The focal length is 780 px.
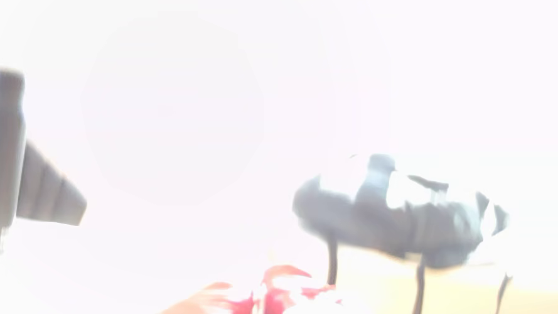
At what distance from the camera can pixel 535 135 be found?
1.013 m

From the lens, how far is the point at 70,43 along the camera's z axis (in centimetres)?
95.5

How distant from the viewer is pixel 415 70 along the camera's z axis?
3.254 ft

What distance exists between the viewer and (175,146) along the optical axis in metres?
0.975

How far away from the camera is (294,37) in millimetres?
976

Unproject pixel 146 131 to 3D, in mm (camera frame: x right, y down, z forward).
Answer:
(-166, -32, 971)

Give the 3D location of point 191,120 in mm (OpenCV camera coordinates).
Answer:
(-109, -45, 975)

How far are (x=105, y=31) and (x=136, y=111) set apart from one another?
0.361 ft

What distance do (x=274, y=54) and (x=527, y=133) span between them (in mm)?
366

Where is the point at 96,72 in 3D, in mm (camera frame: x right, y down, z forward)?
(-230, -107, 960)

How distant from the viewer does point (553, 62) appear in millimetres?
1005

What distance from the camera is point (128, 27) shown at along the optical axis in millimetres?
959

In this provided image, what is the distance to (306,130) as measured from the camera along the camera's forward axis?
3.239ft

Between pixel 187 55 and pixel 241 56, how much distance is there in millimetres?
69

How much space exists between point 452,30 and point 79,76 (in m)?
0.490

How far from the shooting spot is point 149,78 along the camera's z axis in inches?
38.05
